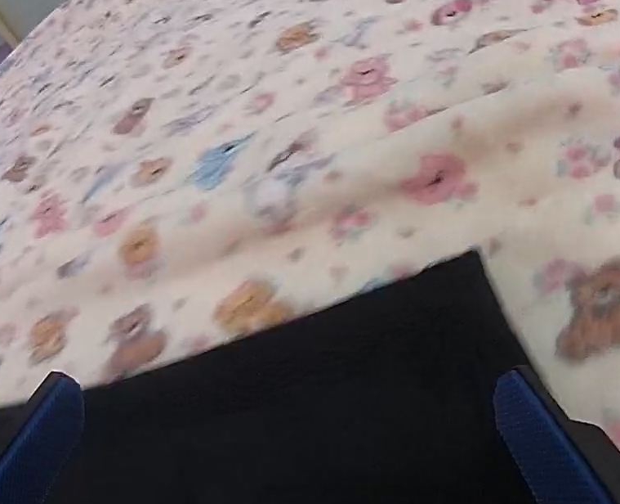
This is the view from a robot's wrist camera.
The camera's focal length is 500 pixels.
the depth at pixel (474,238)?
The picture puts pixel (474,238) at a depth of 172 millimeters.

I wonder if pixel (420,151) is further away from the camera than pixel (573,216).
Yes

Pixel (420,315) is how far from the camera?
The estimated depth of pixel (420,315) from the camera is 163 millimeters.

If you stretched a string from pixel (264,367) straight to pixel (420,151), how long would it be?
As the crow flies, pixel (264,367) to pixel (420,151) is 107 millimeters.

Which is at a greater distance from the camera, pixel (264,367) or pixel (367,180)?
Of the two, pixel (264,367) and pixel (367,180), the farther is pixel (367,180).

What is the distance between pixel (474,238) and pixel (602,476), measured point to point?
The distance from pixel (474,238) to pixel (602,476) is 112 millimeters.

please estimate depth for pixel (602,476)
The distance between the lens and pixel (602,476) is 69 millimeters.

